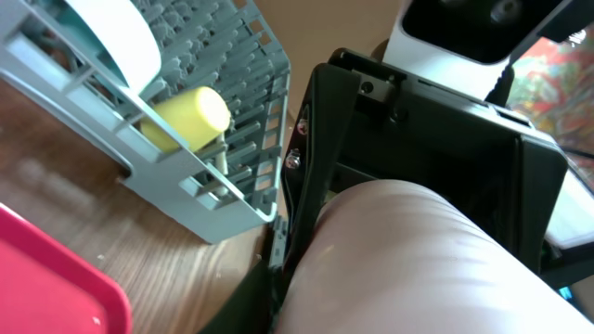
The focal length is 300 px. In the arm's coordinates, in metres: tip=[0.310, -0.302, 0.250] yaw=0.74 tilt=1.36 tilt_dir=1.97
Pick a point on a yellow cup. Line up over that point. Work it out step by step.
Yellow cup: at (197, 114)
Spot straight below the gripper: below the image
Error right in the image ≈ 0.038 m
Error up in the image ≈ 0.220 m
Image right, in the arm's axes = (cos(yaw), sin(yaw)) = (cos(0.74), sin(0.74)) = (0.738, 0.674)
Image up, in the arm's axes = (-sin(yaw), cos(yaw)) = (-0.674, 0.738)
Move = error right * image right + error up * image up = 0.038 * (0.738, 0.674) + 0.220 * (-0.674, 0.738) = (-0.120, 0.188) m
New position = tip + move = (0.310, -0.302) + (-0.120, 0.188) = (0.190, -0.114) m
Distance to move = sqrt((-0.120)^2 + 0.188^2) = 0.223 m
Lined up before moving (within 0.02 m)? 0.223 >= 0.02, so no
